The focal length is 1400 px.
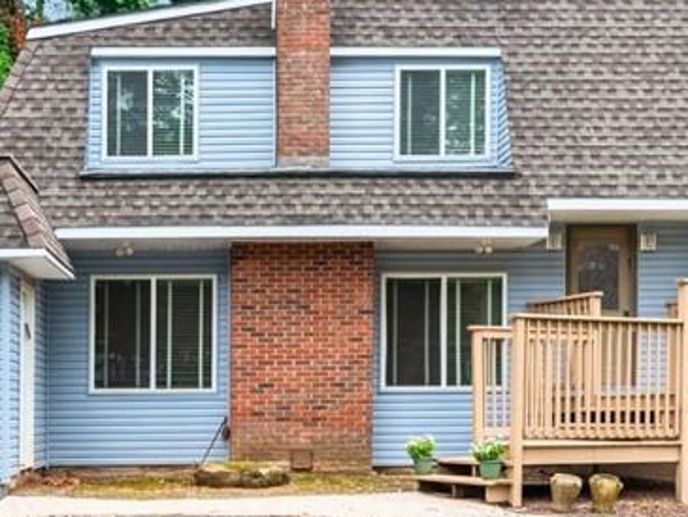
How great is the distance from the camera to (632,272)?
16.4 meters

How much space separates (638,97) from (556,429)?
5632mm

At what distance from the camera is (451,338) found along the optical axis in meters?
16.3

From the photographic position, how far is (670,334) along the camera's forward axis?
12.9 meters

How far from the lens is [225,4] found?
17346 mm

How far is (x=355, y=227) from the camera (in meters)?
14.9

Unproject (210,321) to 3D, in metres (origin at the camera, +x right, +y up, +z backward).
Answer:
(-1.51, -0.73, -16.29)

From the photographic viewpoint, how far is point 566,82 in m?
16.9

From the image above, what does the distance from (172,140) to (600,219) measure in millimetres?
5121

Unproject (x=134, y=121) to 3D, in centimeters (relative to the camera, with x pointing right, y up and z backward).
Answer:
(-244, 161, -1679)

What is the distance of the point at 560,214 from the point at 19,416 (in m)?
6.17

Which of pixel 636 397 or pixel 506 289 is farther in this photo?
pixel 506 289

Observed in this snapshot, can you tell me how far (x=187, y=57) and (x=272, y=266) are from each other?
2.96 meters

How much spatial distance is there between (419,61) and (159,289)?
4070mm

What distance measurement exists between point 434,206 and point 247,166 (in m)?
2.55

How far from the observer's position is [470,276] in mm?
16214

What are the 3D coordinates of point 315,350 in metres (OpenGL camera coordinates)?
(-0.29, -1.01, -15.55)

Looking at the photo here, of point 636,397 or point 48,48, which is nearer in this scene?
point 636,397

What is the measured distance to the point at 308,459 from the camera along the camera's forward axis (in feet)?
51.0

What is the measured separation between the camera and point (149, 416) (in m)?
16.2
